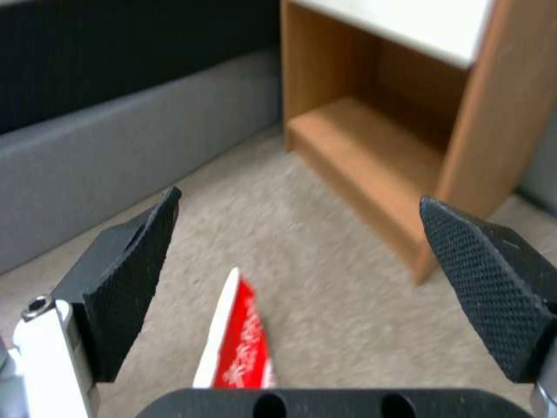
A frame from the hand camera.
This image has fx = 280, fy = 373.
> Where along the depth axis is the spot at 391,215, counting from the camera?
489 millimeters
> If you measured from the camera, would the spot at 19,116 or the spot at 319,31 be closer?
the spot at 19,116
> Please estimate how far the spot at 517,208 lies from the spot at 243,289.
572 millimeters
> Can you measure the spot at 19,116 to the spot at 391,215?
645 millimeters
> how far away is the spot at 161,338 from the spot at 255,258
185 millimeters
> Less than 200 millimeters between the lens and the spot at 517,208?
no
> Could you figure out which of the spot at 161,338 and the spot at 255,258 is farther away?
the spot at 255,258
